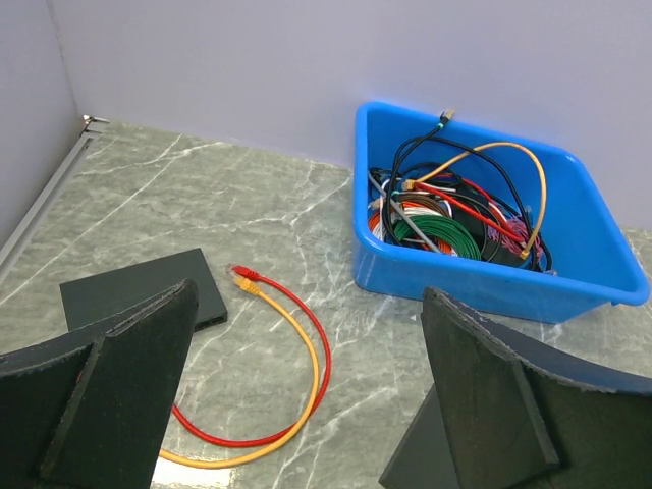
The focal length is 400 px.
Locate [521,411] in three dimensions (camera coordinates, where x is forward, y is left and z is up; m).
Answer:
(0.075, -0.037, -0.031)

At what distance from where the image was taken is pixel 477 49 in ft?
1.847

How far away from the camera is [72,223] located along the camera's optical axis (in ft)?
1.702

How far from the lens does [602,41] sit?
0.547 metres

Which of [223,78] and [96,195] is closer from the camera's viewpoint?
[96,195]

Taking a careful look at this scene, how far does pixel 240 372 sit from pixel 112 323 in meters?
0.368

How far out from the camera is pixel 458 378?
0.108 m

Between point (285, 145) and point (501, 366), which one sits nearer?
point (501, 366)

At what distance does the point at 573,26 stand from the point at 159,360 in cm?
65.9

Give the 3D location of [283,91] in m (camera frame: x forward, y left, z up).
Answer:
(0.618, 0.064, 0.242)

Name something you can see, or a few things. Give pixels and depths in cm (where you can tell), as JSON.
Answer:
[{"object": "red cable", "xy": [326, 346]}, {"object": "orange cable", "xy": [314, 386]}, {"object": "blue bin", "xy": [480, 285], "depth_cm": 50.3}]

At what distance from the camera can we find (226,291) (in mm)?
507

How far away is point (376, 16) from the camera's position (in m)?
0.535

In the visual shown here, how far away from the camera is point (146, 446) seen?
0.109 m

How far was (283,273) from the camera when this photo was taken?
1.782 ft

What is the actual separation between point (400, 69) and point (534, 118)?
23.9cm

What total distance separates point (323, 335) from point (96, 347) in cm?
41.9

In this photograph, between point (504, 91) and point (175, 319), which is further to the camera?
point (504, 91)
